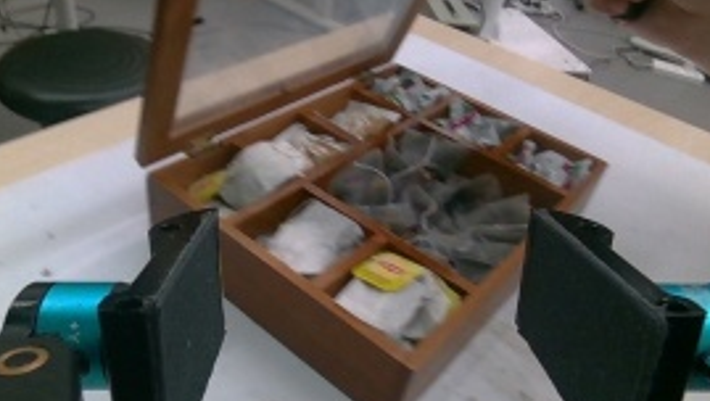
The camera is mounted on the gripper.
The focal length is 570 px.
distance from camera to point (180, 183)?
347 mm
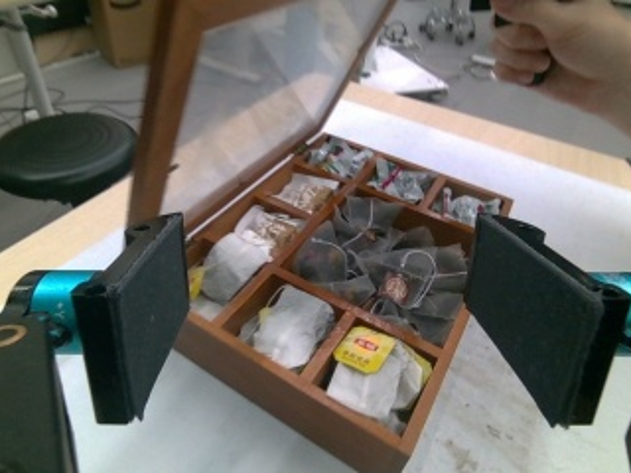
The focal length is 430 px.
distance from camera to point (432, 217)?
355 mm
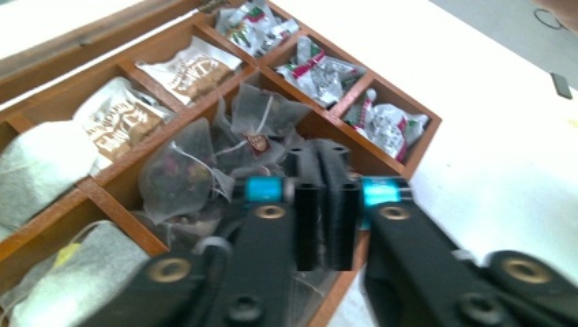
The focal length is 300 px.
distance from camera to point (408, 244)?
63 mm
